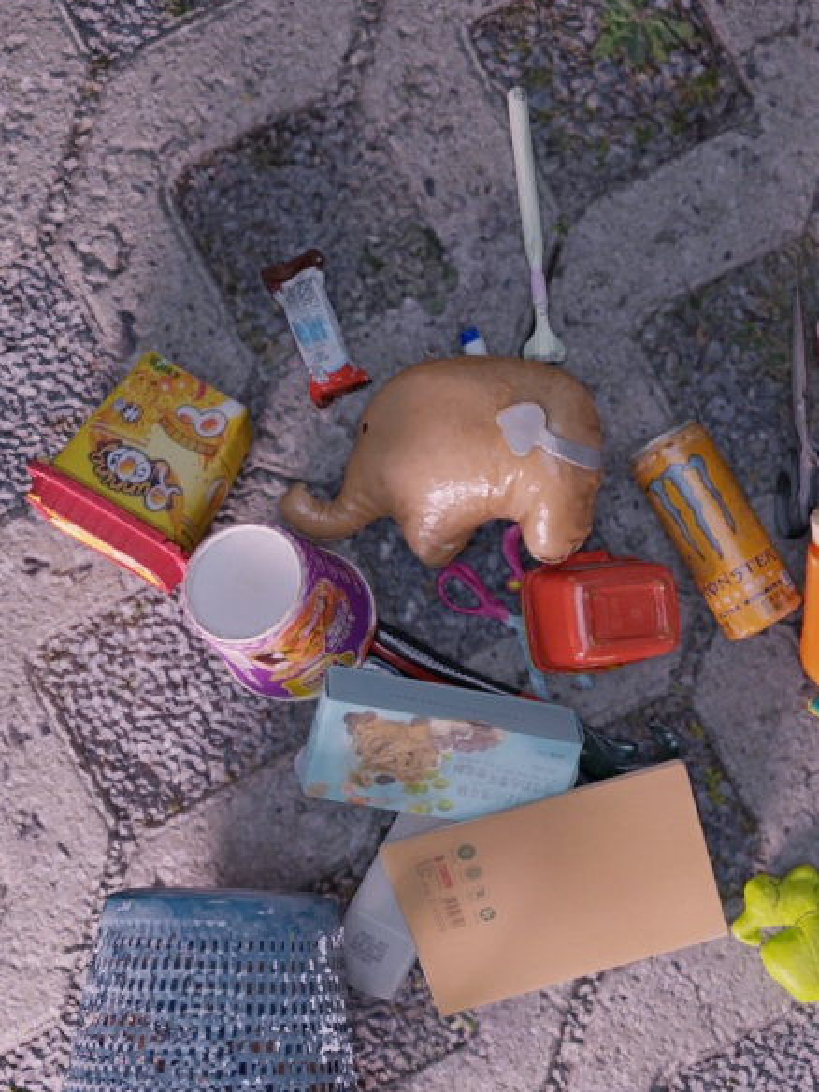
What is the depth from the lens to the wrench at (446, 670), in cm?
116.8
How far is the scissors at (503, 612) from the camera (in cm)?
117.2
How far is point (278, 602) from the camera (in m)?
1.062
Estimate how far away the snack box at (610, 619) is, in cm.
113.0
